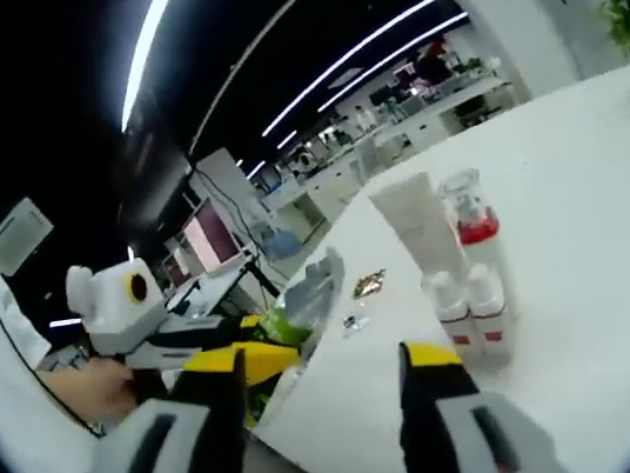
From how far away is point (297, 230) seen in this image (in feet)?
13.039

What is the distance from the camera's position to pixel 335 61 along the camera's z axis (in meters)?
3.979

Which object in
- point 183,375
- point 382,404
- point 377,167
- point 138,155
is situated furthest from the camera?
point 377,167

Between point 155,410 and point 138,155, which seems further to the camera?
point 138,155

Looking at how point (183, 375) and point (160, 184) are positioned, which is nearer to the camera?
point (183, 375)

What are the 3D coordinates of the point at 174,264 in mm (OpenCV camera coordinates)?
(-969, 189, 1498)

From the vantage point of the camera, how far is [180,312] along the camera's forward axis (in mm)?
827

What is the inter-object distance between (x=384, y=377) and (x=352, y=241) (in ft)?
1.565

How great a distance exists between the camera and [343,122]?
508.8 centimetres

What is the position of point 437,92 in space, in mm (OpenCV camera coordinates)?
(1866, -2221, 2970)

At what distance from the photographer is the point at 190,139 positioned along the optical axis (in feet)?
12.082

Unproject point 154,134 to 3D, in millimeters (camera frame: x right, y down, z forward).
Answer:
(-457, -288, 548)

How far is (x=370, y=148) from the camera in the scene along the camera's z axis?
6.809 feet

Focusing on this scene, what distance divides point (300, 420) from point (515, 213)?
0.454 metres

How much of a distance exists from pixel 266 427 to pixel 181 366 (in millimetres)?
256

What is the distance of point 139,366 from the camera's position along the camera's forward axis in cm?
12.5

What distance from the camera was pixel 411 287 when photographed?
0.364 metres

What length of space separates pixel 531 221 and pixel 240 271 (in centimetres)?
73.3

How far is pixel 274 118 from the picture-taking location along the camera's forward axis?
4.869 metres

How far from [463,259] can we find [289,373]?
16.2 centimetres

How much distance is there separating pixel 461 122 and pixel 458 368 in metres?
3.232

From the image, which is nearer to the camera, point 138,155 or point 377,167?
point 138,155

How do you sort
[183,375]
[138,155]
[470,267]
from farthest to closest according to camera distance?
1. [138,155]
2. [470,267]
3. [183,375]
